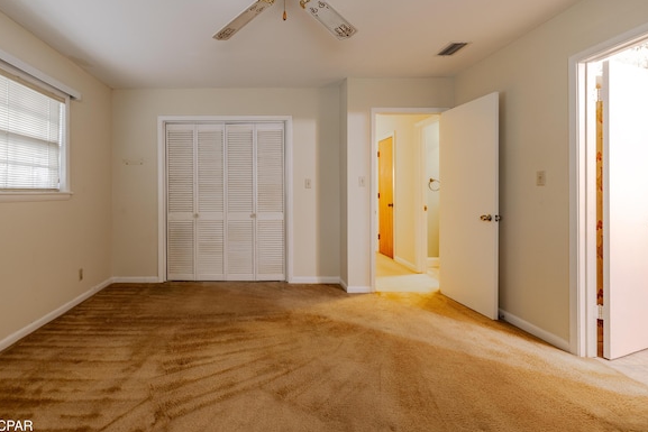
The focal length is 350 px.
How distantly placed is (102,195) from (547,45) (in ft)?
15.1

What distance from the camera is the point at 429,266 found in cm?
569

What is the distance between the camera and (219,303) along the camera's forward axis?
3531 millimetres

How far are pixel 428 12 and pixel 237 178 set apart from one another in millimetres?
2803

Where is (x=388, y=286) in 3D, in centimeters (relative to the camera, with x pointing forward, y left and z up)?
(430, -78, -86)

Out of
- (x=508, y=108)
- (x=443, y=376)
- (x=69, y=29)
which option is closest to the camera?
(x=443, y=376)

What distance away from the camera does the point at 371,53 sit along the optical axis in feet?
10.5

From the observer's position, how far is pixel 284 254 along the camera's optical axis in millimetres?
4430

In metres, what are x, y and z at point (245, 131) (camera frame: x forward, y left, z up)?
(4.34, 1.00, 1.07)

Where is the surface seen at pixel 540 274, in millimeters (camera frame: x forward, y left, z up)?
(2813, -1698, -455)

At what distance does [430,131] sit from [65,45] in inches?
190

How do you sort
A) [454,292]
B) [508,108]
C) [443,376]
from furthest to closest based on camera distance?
[454,292] → [508,108] → [443,376]

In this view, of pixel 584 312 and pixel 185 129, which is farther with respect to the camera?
pixel 185 129

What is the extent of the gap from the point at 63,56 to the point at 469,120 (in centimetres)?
389

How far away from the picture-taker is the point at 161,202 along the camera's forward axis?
4.23m

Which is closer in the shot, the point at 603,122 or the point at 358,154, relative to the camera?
the point at 603,122

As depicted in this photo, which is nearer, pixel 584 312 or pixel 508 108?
pixel 584 312

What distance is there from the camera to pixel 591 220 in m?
2.48

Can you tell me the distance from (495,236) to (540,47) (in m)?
1.55

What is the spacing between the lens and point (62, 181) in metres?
3.21

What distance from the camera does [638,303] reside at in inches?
99.5

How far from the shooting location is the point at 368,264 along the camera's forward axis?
4023mm

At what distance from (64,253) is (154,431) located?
2.38 m
